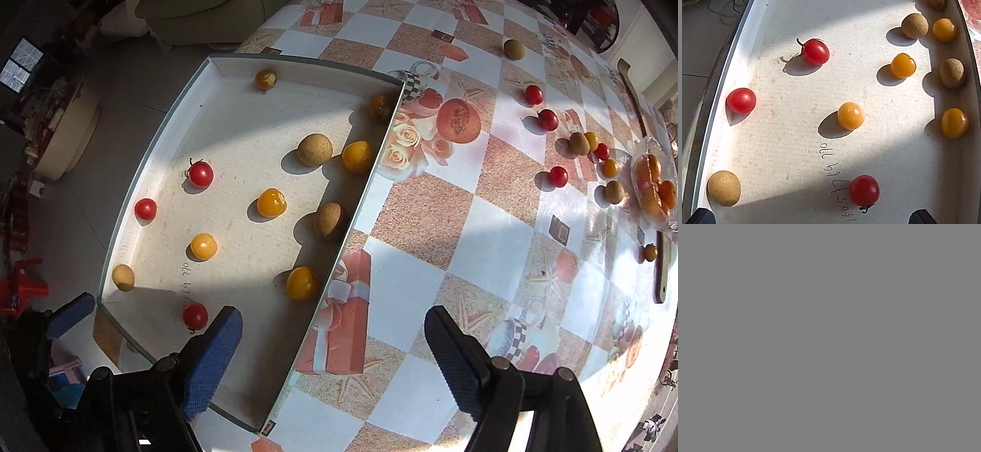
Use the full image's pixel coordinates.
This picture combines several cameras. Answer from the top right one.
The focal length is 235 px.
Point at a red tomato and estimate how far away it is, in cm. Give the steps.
Location: (864, 190)
Edge pixels: (852, 202), (876, 180)
Size in the image = √((876 - 852)² + (202 - 180)²) = 33 px
Real size ≈ 2.2 cm
Depth = focal length · real size / size in the image = 235 · 2.2 / 33 = 15.7 cm
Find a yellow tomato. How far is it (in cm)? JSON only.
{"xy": [954, 122], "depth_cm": 15.9}
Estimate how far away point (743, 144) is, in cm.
18.6
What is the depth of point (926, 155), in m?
0.17
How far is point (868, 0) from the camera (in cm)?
21.3
